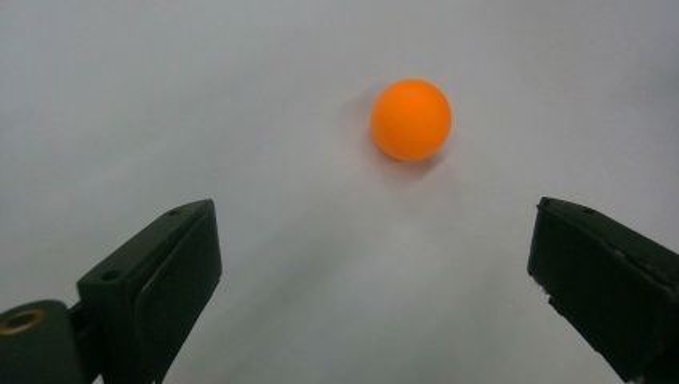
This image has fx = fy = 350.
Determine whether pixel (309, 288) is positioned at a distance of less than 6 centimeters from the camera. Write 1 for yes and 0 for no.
0
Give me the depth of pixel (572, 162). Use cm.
20.7 centimeters
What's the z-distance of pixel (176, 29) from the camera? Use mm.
199 millimeters
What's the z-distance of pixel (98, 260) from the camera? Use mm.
143 millimeters
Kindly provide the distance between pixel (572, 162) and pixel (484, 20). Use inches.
4.7 inches
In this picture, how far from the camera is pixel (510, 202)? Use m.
0.188 meters
